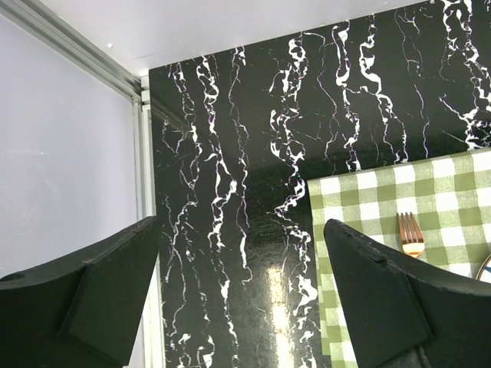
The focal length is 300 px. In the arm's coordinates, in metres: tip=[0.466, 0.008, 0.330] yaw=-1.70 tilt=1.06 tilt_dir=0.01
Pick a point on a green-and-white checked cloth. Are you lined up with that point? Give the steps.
Green-and-white checked cloth: at (446, 189)
Where the gripper would land if lowered straight down: (292, 236)
Error right in the picture ≈ 0.210 m
Error up in the picture ≈ 0.065 m
Picture right, in the arm's axes = (cos(yaw), sin(yaw)) = (cos(-1.70), sin(-1.70)) = (-0.129, -0.992)
Picture up, in the arm's axes = (-sin(yaw), cos(yaw)) = (0.992, -0.129)
Move = error right × picture right + error up × picture up = 0.210 × (-0.129, -0.992) + 0.065 × (0.992, -0.129) = (0.037, -0.217) m
Target = tip + move = (0.466, 0.008) + (0.037, -0.217) = (0.503, -0.209) m
Length of the move = √(0.037² + (-0.217)²) = 0.220 m
Lined up (within 0.02 m)? 0.220 ≥ 0.02, so no
